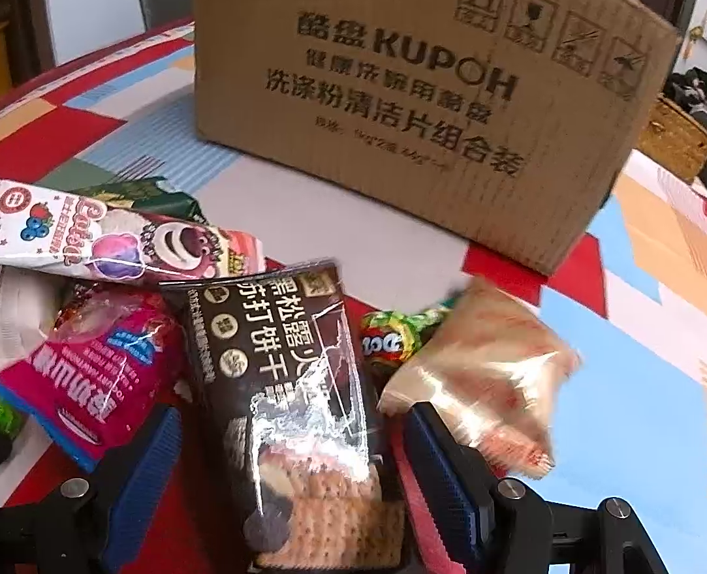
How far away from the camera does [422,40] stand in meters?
0.149

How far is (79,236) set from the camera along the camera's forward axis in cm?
11.9

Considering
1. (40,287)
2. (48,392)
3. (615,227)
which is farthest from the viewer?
(615,227)

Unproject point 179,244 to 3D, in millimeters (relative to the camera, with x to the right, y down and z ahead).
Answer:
(-66, -17, 144)

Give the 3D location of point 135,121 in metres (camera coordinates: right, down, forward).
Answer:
(-0.158, -0.126, 0.250)

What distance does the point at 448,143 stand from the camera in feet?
0.586

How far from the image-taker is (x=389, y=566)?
0.094 metres

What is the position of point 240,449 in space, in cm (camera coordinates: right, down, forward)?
(-2.9, 4.3, 9.8)

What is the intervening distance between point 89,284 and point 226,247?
0.058 meters

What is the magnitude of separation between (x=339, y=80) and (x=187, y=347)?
0.141 meters

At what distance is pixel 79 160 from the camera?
0.691 feet

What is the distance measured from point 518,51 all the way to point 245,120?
15.1 cm

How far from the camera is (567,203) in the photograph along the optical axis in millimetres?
172

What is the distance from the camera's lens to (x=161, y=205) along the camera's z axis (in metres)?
0.157

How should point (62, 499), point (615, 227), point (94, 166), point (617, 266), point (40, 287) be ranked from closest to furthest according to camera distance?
1. point (62, 499)
2. point (40, 287)
3. point (94, 166)
4. point (617, 266)
5. point (615, 227)

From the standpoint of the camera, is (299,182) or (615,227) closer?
(299,182)

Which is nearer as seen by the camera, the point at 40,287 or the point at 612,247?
the point at 40,287

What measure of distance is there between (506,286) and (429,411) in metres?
0.118

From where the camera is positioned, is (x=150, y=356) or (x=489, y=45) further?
(x=489, y=45)

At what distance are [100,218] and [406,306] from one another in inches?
5.22

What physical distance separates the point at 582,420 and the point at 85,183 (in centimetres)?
29.4

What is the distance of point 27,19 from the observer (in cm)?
59.9

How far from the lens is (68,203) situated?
12.1 cm
